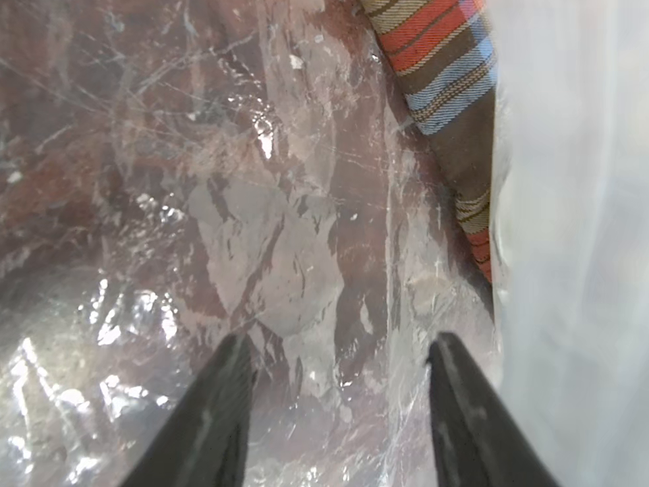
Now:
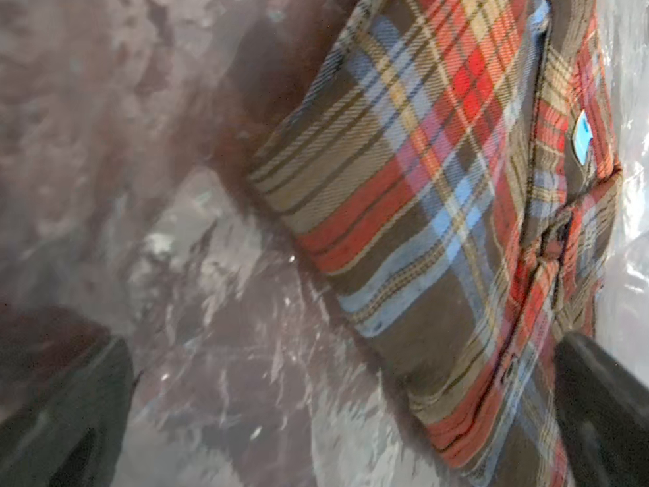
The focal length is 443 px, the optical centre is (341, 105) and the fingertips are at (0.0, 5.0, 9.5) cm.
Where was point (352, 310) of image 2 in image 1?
[417, 107]
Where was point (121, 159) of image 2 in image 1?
[274, 0]
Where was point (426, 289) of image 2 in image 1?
[473, 101]
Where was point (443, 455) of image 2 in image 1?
[482, 268]
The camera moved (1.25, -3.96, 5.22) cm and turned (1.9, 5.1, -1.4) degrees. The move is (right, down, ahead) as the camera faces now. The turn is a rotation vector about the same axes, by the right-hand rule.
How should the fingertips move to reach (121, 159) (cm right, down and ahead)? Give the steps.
In image 1: (274, 0)
Lens distortion: small, but non-square pixels can throw off triangulation
Depth: about 9.6 cm
Right of the camera = (x - centre x) * depth / focal length = (121 - 341) * 9.6 / 443 = -4.8 cm
Down from the camera = (y - centre y) * depth / focal length = (159 - 105) * 9.6 / 443 = 1.2 cm
Offset = (right, down, depth) - fingertips = (-4.8, 1.2, 9.6) - (0.0, 5.0, 9.5) = (-4.8, -3.8, 0.1) cm
Between the fingers? no
